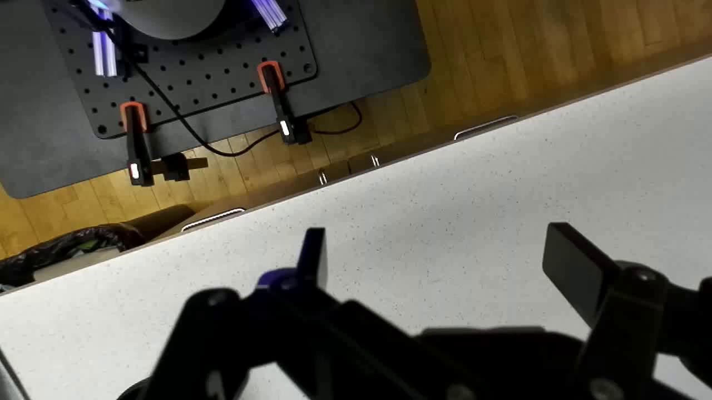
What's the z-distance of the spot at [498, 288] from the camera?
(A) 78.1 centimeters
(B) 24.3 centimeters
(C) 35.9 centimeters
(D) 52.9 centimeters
D

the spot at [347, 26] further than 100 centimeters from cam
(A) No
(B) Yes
A

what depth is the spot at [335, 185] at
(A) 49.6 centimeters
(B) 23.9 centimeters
A

